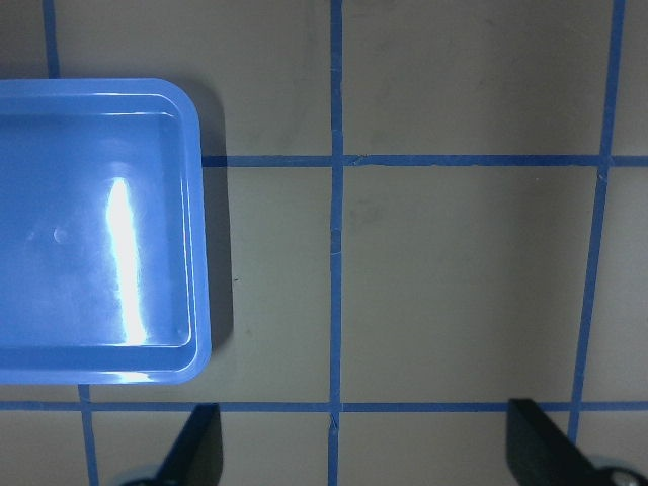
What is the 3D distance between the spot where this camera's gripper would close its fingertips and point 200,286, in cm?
27.9

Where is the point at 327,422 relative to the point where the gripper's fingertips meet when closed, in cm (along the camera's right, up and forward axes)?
(-1.0, -12.2, 31.1)

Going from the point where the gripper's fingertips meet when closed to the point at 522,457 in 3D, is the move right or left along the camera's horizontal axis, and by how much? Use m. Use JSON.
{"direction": "right", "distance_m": 0.044}

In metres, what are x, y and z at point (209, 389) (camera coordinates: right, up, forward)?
(-0.115, -0.144, 0.463)

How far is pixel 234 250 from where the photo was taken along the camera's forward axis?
43.6 centimetres

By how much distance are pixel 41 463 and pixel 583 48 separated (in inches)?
25.63

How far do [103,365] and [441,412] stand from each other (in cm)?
32.8

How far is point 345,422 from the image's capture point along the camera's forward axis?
47.1cm

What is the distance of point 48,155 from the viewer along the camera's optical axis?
1.368 feet

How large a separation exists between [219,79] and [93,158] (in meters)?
0.132

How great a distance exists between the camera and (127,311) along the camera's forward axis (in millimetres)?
446

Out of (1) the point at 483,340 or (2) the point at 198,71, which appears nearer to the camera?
(2) the point at 198,71

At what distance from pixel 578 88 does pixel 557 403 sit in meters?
0.300

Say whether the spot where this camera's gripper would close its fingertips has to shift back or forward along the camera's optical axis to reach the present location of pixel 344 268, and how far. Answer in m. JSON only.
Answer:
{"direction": "forward", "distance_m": 0.279}

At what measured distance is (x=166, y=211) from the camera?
16.82 inches

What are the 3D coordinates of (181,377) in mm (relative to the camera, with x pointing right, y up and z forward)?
(-131, -122, 427)

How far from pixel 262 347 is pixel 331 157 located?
19.3 cm

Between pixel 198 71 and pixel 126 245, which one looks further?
pixel 126 245

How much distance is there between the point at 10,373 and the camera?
0.429 metres

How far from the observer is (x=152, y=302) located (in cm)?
44.4

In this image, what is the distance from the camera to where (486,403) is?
467 millimetres

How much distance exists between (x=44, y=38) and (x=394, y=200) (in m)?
0.333

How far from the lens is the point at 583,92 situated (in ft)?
1.337

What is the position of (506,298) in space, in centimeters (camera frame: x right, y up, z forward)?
(17.1, -5.2, 44.5)
